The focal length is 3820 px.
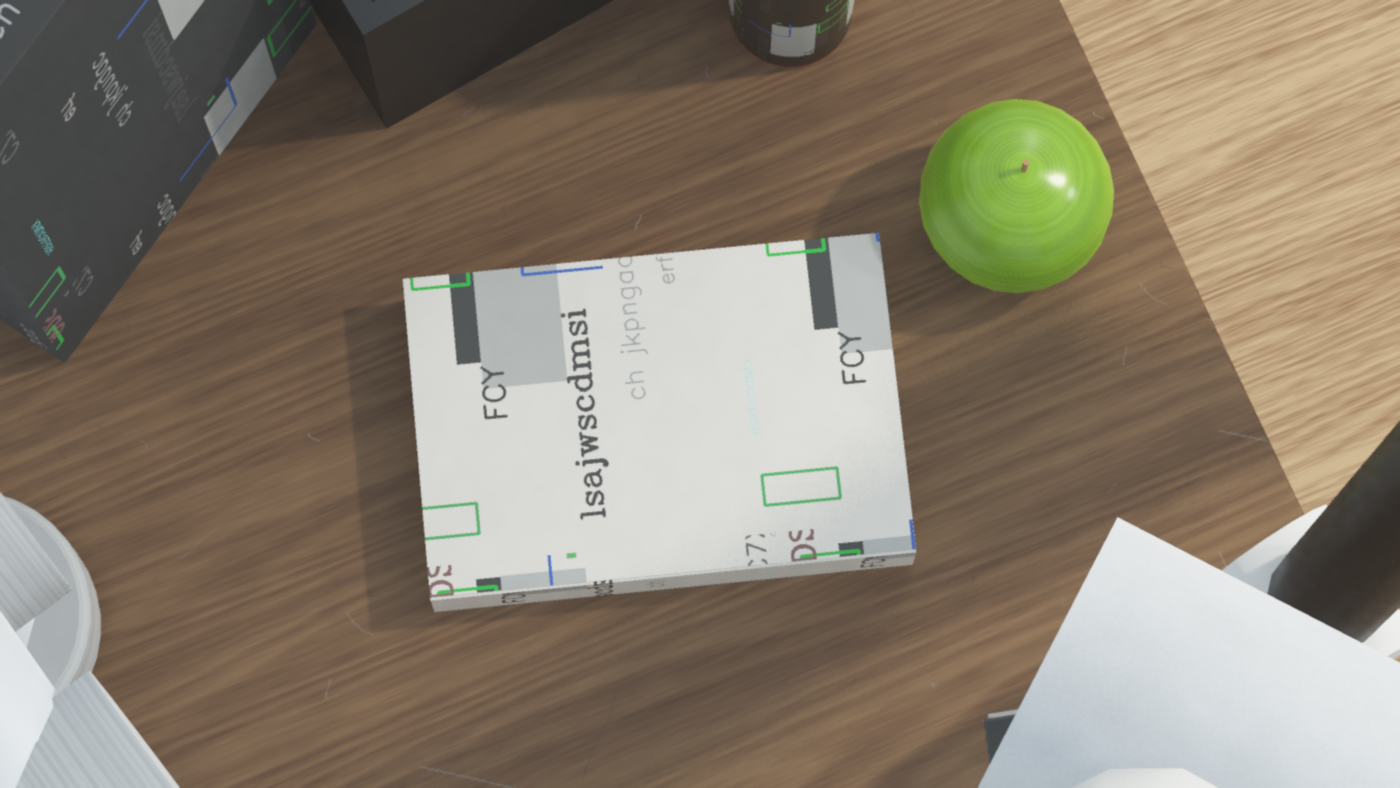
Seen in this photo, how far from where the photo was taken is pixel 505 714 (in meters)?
1.56

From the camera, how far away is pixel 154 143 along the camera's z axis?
60.36 inches

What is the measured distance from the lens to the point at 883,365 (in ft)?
5.17

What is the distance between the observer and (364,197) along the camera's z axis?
1.62 metres

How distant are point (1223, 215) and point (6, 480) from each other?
1211 millimetres

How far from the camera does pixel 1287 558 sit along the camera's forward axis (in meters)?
1.39

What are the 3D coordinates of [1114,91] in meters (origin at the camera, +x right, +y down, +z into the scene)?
(0.285, -0.208, 2.622)

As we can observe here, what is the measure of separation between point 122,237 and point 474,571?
0.657 ft

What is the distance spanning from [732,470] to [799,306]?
7.5cm

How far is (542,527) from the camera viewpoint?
155.7 centimetres

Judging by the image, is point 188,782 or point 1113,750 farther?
point 188,782

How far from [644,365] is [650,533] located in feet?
0.23

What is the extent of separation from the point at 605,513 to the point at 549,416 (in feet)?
0.15

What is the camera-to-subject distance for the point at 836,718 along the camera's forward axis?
1.56 m

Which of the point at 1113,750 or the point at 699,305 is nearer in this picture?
the point at 1113,750

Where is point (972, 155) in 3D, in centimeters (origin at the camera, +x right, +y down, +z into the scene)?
(11.1, -9.7, 155.2)

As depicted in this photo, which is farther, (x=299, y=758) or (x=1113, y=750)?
(x=299, y=758)

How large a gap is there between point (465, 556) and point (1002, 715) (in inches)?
17.50

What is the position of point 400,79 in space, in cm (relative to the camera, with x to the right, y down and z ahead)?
(-12.4, -13.0, 158.0)

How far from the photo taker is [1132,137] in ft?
8.57

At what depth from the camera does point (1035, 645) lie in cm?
157.3
